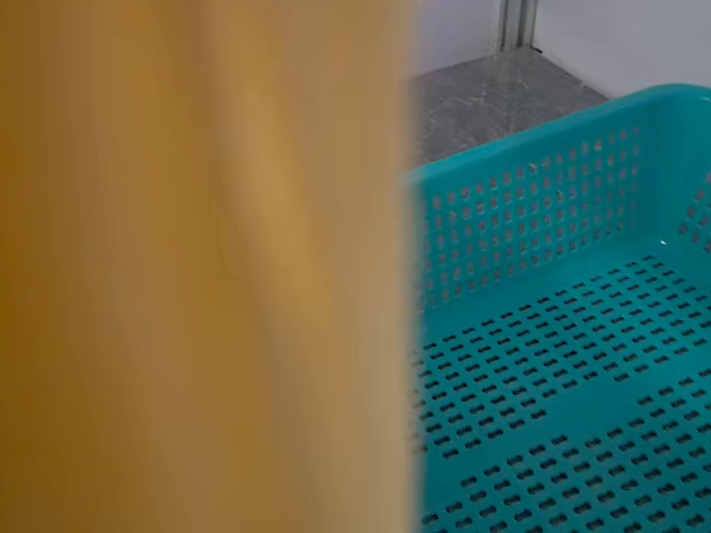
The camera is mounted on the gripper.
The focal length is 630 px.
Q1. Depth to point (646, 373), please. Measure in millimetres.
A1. ~436 millimetres.

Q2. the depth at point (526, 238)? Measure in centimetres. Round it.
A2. ~47 centimetres.

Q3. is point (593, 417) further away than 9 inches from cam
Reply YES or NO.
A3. YES.

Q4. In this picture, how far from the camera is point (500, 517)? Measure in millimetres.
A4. ~368 millimetres.

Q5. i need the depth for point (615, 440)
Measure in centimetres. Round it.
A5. ~40 centimetres.

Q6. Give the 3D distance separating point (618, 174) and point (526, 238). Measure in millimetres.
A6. ~81 millimetres.

